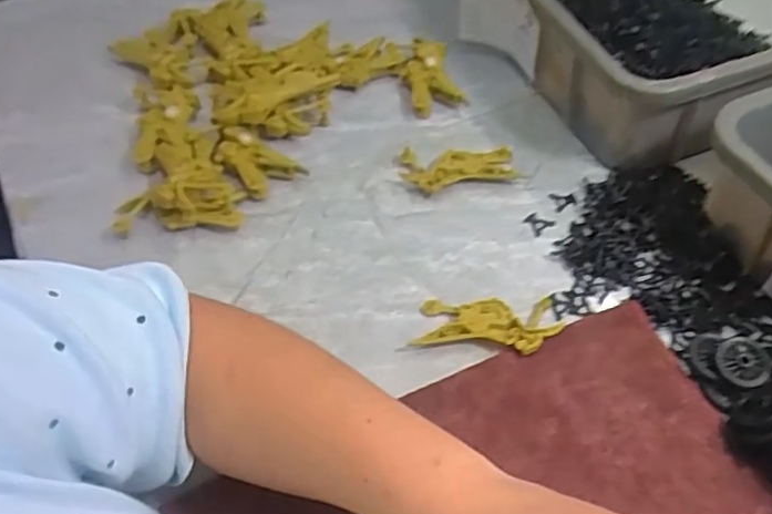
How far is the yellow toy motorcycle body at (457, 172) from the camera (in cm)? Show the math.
Edge pixels: (399, 172), (516, 171)
Physical span ≈ 10.0 cm
Span in the image = sqrt((516 - 399)^2 + (172 - 171)^2) = 117 px
Focal length ≈ 660 px
Distance from the camera = focal length * physical span / span in the image = 660 * 10.0 / 117 = 56.4 cm
